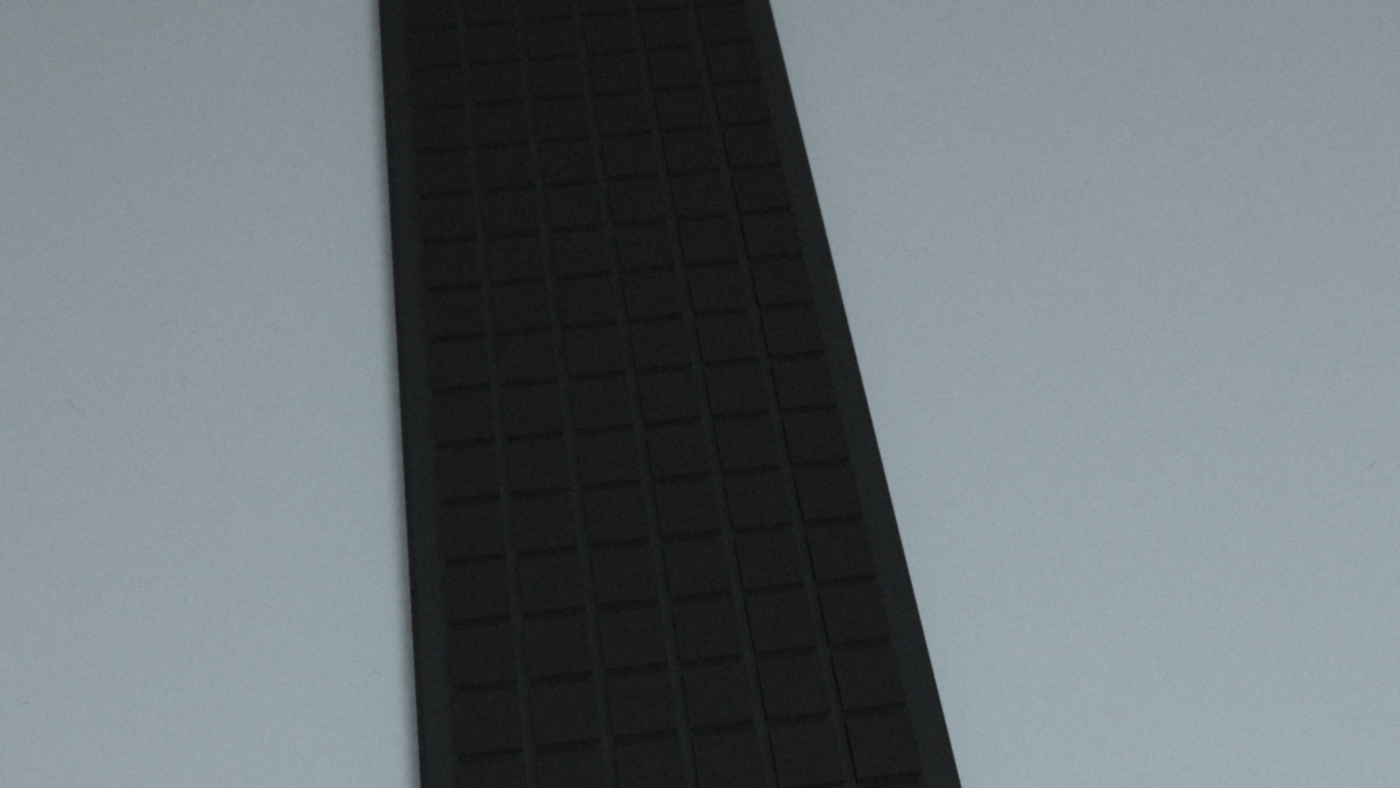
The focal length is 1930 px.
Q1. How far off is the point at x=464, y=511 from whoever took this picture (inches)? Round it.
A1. Roughly 20 inches

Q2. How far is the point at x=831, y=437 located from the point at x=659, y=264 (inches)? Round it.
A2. Roughly 3 inches

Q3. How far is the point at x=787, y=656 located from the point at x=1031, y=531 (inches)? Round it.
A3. Roughly 3 inches

